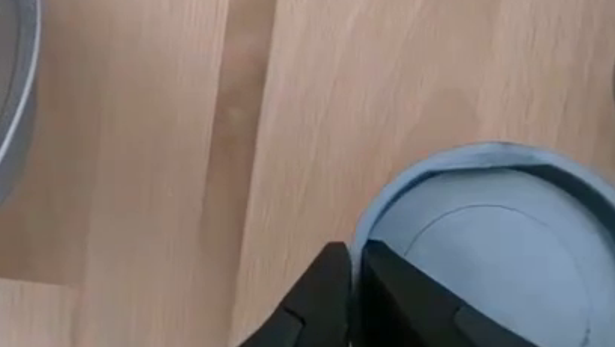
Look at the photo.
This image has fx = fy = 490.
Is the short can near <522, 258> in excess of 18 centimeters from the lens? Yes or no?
No
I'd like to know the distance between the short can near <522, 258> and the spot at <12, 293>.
Roughly 19.4 centimeters.
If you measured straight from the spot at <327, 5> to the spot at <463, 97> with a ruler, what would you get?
The distance is about 5.2 centimeters.
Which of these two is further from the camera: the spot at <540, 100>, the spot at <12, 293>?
The spot at <12, 293> is the more distant one.
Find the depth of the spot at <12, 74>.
Roughly 12.9 centimeters.
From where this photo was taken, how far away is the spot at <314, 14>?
Approximately 15.4 centimeters.
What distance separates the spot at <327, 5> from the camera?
15.4 centimeters, roughly.
